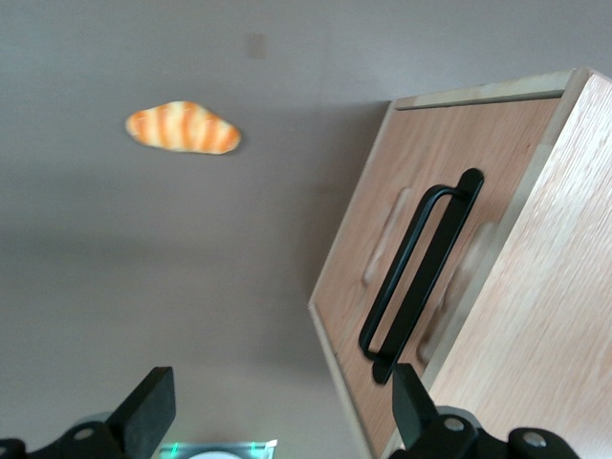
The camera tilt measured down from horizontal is 71 degrees.
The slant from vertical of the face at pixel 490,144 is 2 degrees.
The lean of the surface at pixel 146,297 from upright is 90 degrees.
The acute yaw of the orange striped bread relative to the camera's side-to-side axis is 5 degrees.
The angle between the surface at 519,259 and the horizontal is 0 degrees.
